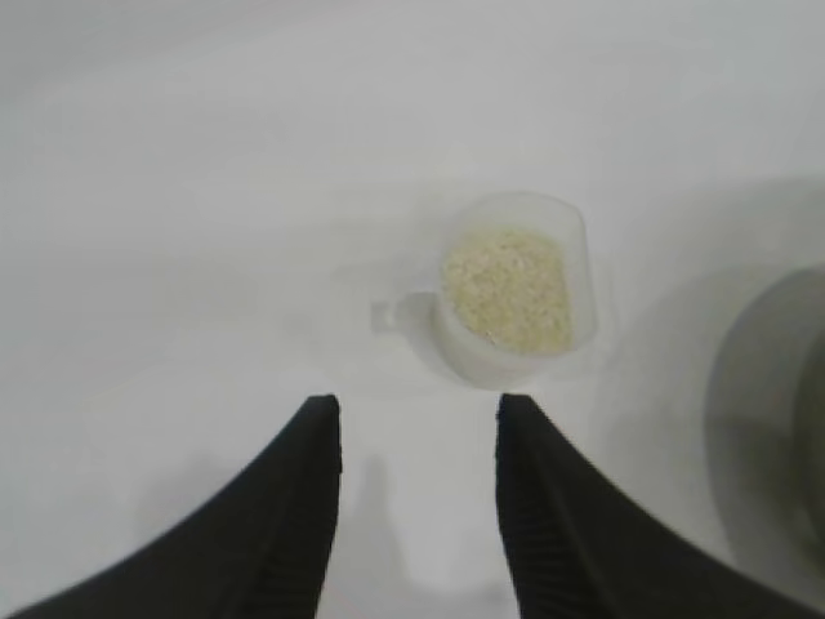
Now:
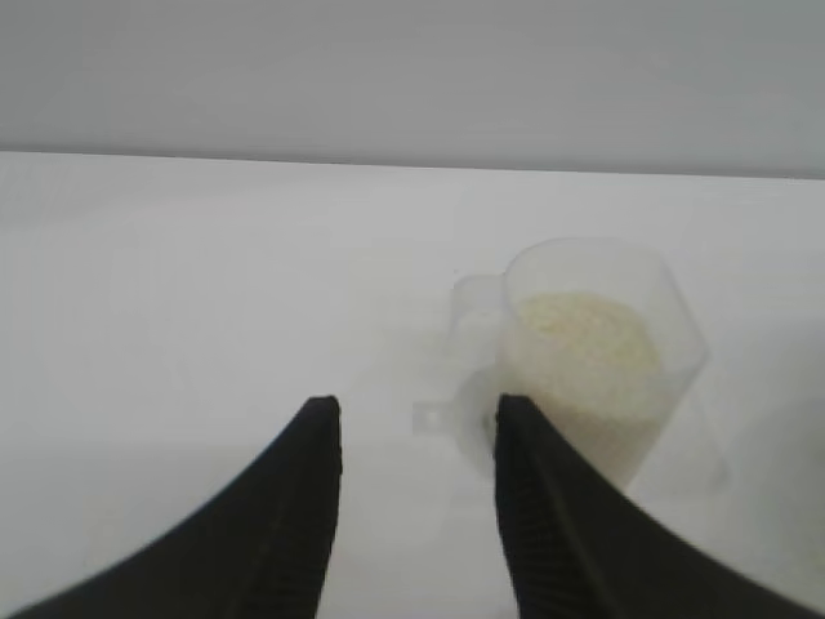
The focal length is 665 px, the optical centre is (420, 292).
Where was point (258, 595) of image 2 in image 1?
on the gripper
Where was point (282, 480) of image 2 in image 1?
on the gripper
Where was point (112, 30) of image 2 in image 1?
out of view
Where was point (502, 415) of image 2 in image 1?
on the gripper
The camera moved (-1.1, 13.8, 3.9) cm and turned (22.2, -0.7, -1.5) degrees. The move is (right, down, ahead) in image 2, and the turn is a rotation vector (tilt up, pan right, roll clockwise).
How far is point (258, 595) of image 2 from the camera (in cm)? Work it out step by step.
Same point in image 1: it moves with the camera, so can't triangulate
Depth by eye ~ 6.3 cm
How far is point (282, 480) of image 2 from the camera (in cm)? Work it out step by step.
Same point in image 1: it moves with the camera, so can't triangulate
Depth by eye ~ 8.9 cm
